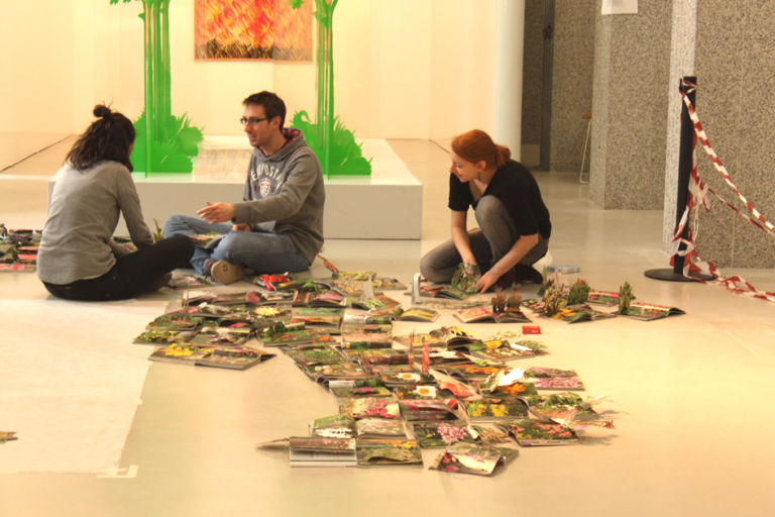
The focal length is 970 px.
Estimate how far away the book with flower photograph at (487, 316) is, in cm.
482.0
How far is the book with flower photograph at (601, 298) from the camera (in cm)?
524.6
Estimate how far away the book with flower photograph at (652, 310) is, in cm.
497.3
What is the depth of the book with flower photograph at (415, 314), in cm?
482.0
